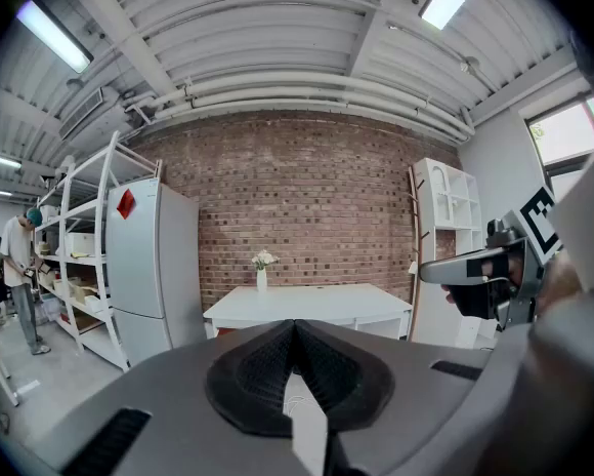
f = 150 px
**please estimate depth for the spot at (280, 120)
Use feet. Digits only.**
4.6

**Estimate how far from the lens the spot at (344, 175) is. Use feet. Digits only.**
4.6

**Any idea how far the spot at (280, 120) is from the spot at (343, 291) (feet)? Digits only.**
5.8

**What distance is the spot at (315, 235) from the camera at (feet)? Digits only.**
4.5

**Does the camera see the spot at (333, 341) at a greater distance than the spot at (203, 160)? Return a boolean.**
false

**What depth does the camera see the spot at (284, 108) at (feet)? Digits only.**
4.6

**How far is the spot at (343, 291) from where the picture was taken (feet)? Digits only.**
3.8

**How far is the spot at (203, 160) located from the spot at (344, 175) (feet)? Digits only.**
4.6

